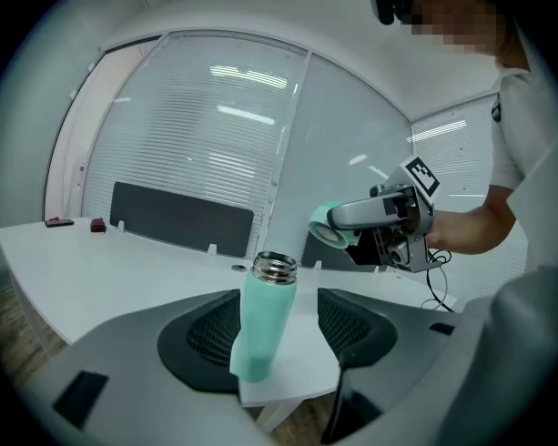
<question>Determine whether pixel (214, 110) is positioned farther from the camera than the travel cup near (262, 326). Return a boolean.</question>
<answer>True</answer>
